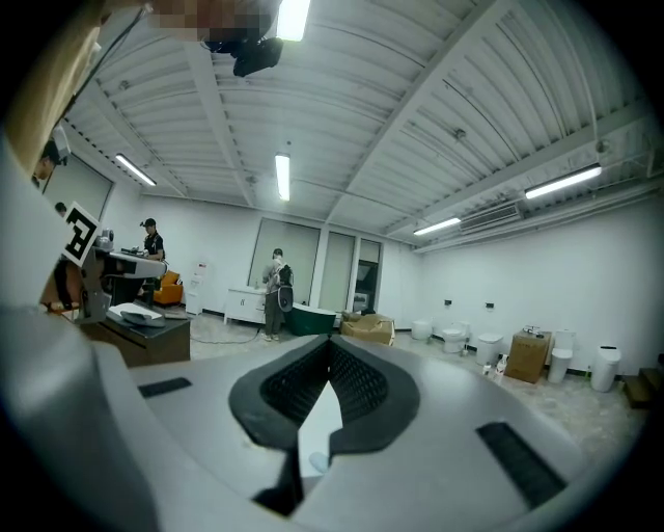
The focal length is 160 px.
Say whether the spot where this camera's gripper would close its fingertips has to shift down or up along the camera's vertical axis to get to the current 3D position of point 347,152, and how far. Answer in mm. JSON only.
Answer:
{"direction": "up", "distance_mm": 1522}

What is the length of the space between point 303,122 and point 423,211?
2655 mm

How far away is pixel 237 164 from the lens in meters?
2.057

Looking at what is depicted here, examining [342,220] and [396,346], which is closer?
[396,346]

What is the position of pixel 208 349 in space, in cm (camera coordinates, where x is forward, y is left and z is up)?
(168.9, 171.7, -122.3)

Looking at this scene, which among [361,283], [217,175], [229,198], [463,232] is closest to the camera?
[217,175]

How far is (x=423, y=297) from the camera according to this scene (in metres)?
4.252

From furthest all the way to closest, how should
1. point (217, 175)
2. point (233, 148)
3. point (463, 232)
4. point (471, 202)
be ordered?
point (463, 232)
point (217, 175)
point (471, 202)
point (233, 148)

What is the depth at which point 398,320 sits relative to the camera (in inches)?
164.39

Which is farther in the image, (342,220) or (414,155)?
(342,220)

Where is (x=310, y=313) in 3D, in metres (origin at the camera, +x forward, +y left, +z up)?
(3.123, 0.419, -1.054)

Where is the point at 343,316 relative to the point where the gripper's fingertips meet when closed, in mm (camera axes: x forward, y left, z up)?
(3344, -298, -1183)

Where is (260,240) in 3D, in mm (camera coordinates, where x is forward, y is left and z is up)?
(3717, 1755, 537)

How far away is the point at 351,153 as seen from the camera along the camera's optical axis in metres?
1.857

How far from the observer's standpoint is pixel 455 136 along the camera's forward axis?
1.193 meters

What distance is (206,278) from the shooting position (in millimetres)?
3216

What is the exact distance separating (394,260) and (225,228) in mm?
4658

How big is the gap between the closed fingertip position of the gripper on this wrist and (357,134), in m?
2.132

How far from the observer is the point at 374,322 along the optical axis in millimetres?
2708

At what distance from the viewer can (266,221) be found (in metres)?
3.785

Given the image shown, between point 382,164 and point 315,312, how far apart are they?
291.2cm

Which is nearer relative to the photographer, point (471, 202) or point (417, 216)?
point (471, 202)

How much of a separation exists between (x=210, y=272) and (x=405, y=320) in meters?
5.404

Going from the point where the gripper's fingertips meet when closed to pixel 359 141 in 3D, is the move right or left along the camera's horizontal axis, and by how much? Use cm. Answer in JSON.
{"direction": "right", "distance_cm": 35.7}

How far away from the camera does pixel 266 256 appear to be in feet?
12.203

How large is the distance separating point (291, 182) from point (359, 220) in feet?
6.471

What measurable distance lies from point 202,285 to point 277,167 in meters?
3.087
